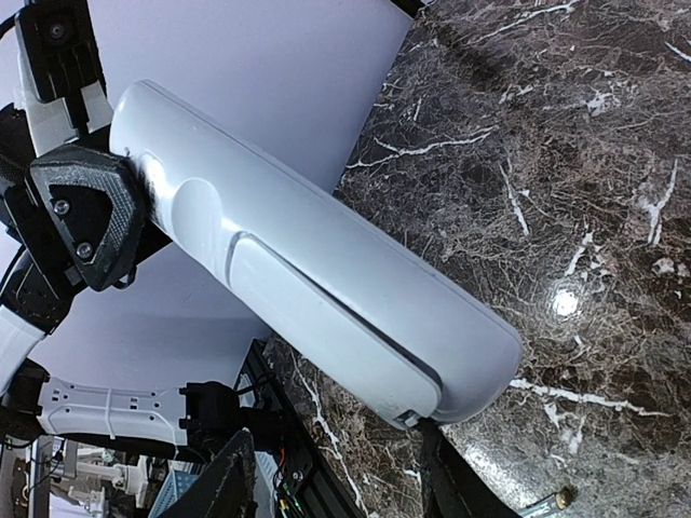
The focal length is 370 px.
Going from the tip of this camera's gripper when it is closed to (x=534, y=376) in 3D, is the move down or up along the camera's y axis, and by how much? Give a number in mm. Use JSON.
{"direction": "down", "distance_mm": 36}

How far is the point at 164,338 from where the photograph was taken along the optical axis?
1.993ft

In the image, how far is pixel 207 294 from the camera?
62.0 cm

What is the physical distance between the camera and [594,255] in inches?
9.05

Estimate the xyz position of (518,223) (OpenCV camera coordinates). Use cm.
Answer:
(16.2, -3.1, 29.8)

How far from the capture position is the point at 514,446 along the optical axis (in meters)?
0.23

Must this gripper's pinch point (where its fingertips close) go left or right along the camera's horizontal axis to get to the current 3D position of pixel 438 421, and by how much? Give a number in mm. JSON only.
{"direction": "right", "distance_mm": 25}

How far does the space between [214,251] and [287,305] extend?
26 millimetres

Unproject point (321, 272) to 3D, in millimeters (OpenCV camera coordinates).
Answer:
(-3, 3, 81)

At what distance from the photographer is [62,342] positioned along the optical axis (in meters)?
0.52

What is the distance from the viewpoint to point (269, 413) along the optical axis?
0.48m

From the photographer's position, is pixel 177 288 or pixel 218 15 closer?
pixel 218 15

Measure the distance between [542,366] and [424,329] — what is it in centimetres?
22.3

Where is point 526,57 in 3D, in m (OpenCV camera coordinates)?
(0.214, -0.226, 0.334)

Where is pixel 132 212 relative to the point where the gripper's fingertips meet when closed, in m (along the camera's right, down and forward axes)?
(-0.062, -0.066, 0.006)

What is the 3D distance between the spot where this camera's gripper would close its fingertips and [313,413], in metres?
0.39

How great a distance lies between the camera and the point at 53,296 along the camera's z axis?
0.22 metres

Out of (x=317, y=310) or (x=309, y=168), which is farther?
(x=309, y=168)

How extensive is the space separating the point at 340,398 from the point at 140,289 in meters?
0.39

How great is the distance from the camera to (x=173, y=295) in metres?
0.59

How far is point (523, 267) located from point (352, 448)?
0.856 ft

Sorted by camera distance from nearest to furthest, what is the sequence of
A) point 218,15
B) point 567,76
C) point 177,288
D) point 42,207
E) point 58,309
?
1. point 42,207
2. point 58,309
3. point 567,76
4. point 218,15
5. point 177,288

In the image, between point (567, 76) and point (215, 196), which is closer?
point (215, 196)

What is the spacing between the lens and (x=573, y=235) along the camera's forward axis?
249mm

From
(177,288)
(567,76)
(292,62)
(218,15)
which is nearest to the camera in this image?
(567,76)

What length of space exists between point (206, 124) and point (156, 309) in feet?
1.90

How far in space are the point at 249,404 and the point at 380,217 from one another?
38.9 centimetres
